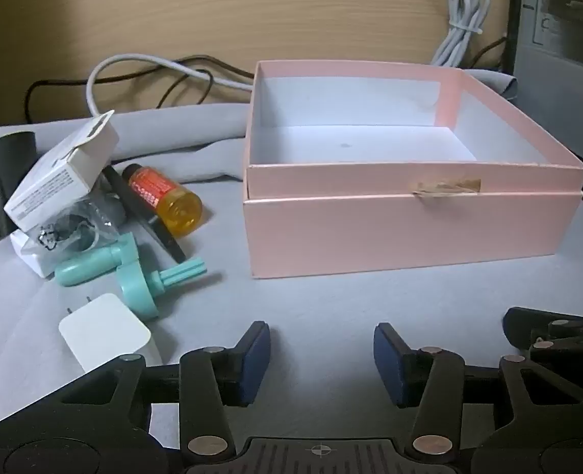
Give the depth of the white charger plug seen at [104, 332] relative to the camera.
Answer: 14.8 cm
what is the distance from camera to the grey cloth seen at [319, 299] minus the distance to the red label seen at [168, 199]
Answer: -3.4 cm
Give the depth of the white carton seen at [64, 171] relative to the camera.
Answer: 18.6 cm
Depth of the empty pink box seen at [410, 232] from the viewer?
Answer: 19.2 cm
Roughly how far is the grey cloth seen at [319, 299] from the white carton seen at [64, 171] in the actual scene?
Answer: 15.8 cm
